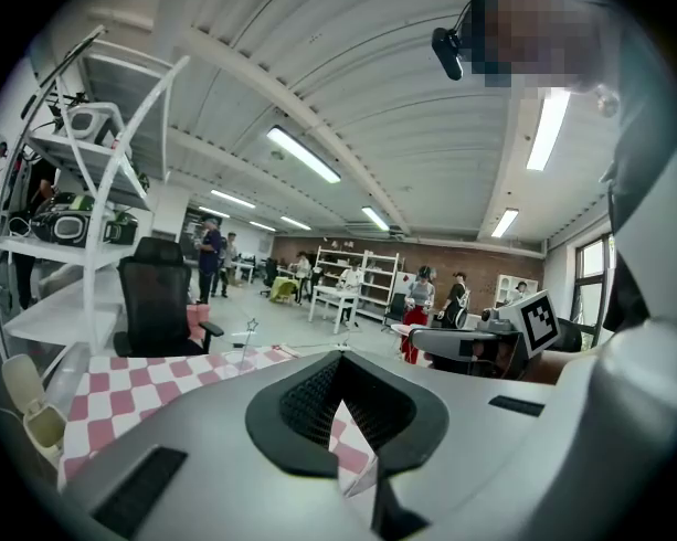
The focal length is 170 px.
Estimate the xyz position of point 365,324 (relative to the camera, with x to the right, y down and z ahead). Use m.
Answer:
(0.660, 1.345, 4.034)

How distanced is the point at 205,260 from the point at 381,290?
422.7 cm

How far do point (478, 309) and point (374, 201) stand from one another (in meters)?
3.65

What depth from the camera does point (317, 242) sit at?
5456 mm

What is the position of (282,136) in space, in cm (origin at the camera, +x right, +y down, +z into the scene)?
(-65.1, -154.3, 155.1)

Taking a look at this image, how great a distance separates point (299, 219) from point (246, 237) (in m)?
2.04

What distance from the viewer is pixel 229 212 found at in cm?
495.5

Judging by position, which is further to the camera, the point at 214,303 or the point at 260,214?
the point at 260,214

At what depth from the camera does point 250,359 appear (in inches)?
17.01

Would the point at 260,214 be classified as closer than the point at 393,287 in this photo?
No

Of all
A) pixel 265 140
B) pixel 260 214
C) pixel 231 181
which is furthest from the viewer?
pixel 260 214

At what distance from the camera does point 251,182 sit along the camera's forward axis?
3.60m

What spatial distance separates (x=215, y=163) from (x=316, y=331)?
4.15 meters

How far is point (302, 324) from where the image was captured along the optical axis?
3.16 metres

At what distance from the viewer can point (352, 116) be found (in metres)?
1.47

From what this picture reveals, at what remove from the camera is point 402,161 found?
2.05 metres

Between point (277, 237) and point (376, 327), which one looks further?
point (277, 237)

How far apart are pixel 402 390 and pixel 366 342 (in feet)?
10.39

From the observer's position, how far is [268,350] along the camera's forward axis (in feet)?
2.25

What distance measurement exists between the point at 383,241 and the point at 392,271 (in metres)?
0.98

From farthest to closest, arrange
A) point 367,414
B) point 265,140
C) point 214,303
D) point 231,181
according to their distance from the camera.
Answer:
point 231,181 → point 214,303 → point 265,140 → point 367,414

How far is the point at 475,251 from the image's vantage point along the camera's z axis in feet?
11.87

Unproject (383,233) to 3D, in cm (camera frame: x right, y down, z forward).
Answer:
(135.1, -110.7, 480.6)
